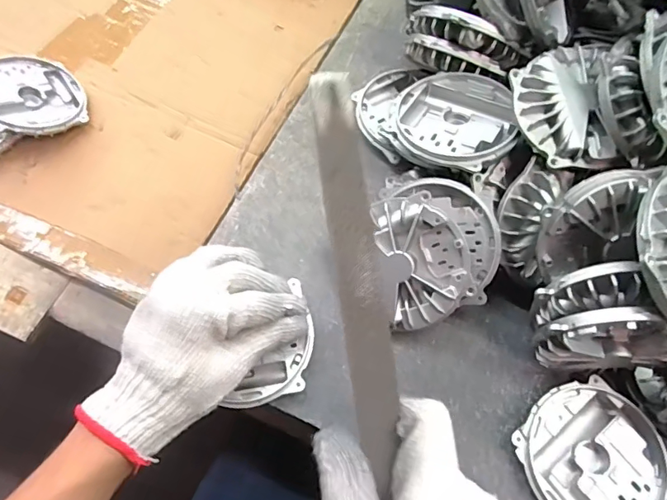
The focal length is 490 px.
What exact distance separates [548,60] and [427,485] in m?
0.345

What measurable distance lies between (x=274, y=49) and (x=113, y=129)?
0.756 feet

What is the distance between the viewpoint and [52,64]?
58.5 cm

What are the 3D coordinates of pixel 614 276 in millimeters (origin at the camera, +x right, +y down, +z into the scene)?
(194, 19, 335)

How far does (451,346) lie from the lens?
1.376ft

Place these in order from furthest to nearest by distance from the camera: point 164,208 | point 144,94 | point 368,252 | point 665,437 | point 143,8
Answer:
point 143,8 → point 144,94 → point 164,208 → point 665,437 → point 368,252

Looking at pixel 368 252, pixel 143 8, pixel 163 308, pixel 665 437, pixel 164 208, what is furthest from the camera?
pixel 143 8

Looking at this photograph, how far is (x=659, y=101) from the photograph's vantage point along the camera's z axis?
0.328 metres

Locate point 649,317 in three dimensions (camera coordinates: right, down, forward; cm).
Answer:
(20.9, 4.4, 32.0)

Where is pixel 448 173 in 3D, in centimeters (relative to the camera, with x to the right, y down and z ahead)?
(10.7, -7.1, 45.4)

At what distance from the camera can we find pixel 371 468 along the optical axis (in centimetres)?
23.3

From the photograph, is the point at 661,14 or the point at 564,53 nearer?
the point at 661,14

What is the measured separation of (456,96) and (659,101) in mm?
169

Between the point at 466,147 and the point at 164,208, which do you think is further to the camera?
the point at 164,208

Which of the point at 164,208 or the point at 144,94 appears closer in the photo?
the point at 164,208

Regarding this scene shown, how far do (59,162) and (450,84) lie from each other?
436mm

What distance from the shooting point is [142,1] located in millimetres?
679

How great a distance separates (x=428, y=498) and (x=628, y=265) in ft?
0.724

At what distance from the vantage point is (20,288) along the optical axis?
505mm

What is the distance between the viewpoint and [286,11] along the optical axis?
2.248 ft

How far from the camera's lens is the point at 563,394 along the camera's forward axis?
15.45 inches

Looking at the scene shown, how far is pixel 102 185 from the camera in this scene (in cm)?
55.1

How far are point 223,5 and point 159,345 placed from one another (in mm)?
544
